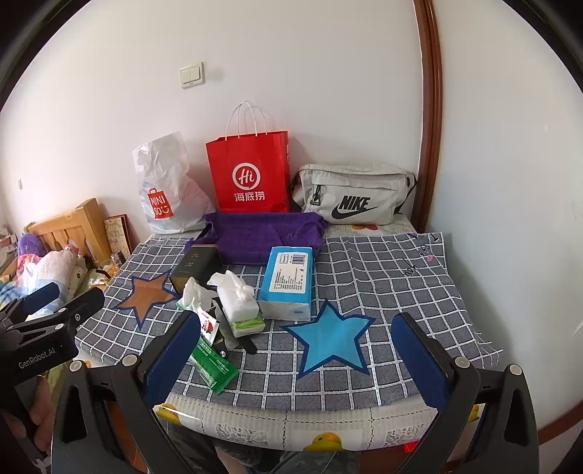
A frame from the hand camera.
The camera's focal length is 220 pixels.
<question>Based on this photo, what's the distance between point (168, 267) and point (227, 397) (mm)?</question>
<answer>Roughly 403 millimeters.</answer>
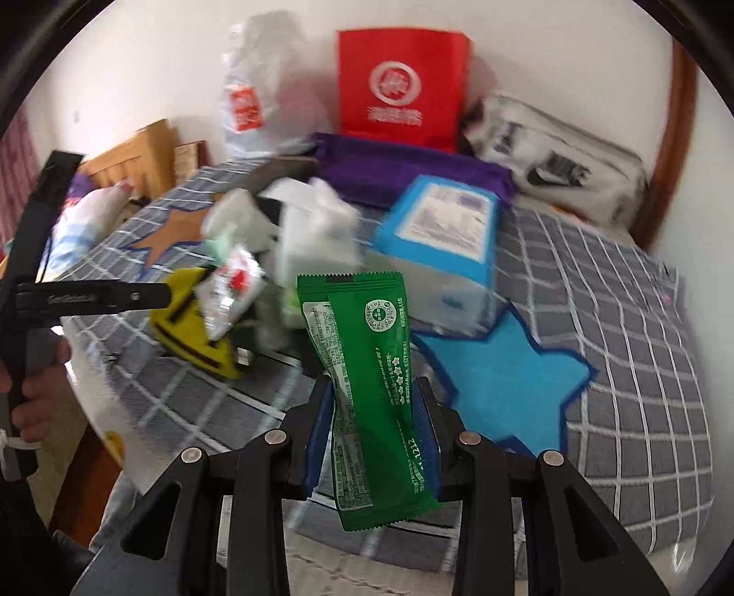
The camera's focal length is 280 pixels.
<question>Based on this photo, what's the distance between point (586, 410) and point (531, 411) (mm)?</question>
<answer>Roughly 52 millimeters.</answer>
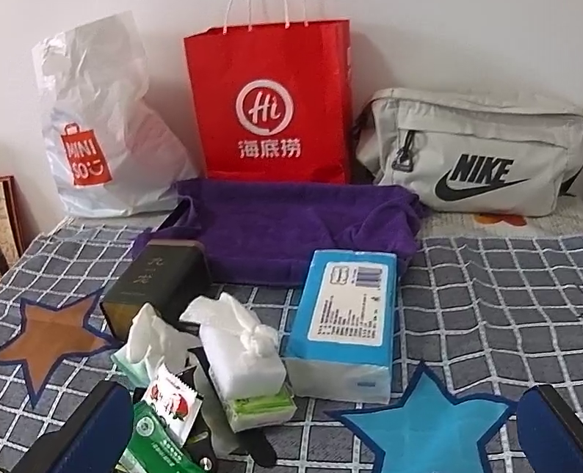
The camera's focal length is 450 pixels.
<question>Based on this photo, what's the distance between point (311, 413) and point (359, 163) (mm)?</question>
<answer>Roughly 446 millimeters.</answer>
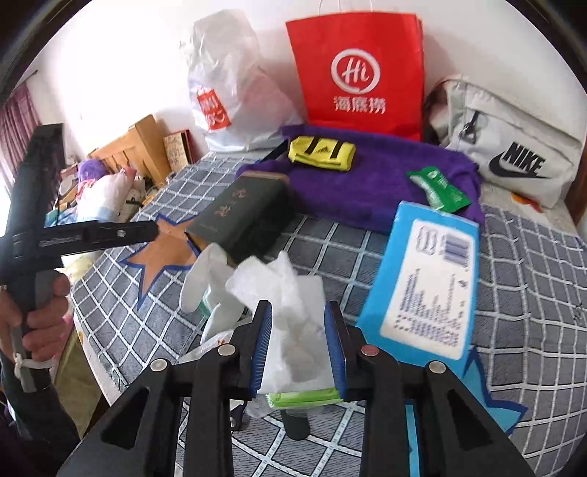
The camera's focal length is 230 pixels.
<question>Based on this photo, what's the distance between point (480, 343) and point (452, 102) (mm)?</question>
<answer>Roughly 367 millimeters.</answer>
